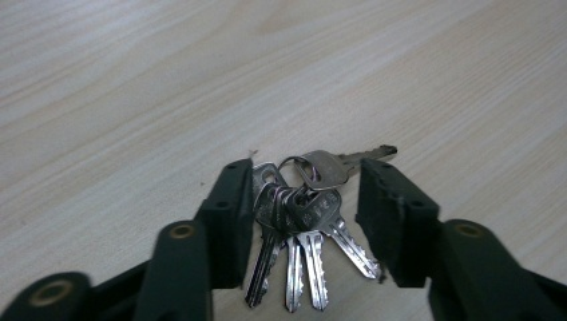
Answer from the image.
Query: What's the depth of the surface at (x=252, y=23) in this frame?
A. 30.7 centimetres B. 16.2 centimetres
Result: B
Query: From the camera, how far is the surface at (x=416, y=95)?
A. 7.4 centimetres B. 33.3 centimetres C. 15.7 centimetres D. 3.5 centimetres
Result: C
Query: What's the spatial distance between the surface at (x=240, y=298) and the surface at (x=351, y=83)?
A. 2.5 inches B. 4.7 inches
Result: B
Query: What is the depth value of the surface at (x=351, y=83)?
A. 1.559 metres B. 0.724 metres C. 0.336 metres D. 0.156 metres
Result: D
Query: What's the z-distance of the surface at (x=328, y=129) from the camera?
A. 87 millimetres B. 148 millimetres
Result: B
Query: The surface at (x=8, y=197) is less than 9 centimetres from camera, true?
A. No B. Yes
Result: A
